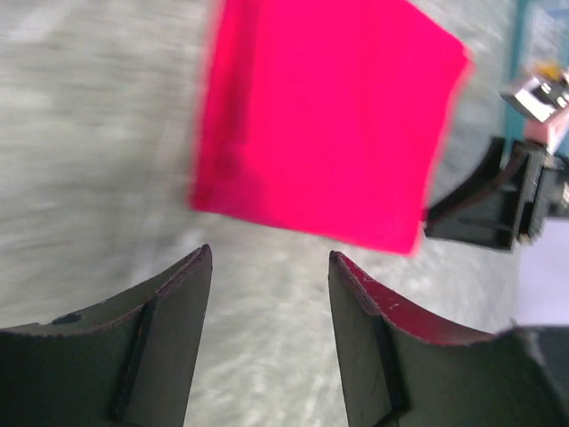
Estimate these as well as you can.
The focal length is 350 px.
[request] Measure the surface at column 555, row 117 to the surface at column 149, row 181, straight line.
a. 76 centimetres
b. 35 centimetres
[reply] b. 35 centimetres
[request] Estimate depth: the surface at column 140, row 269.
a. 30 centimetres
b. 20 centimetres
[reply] b. 20 centimetres
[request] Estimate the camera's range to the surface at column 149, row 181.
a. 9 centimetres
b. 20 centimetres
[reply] b. 20 centimetres
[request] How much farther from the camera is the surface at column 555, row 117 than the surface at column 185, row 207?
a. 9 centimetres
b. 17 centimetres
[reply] a. 9 centimetres
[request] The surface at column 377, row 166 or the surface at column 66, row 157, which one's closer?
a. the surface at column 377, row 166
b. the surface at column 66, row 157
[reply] b. the surface at column 66, row 157
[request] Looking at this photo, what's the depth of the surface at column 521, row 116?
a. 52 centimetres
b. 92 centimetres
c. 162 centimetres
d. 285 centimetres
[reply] a. 52 centimetres
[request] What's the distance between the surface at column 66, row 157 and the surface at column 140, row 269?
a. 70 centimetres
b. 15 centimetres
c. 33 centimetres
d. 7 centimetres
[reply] d. 7 centimetres
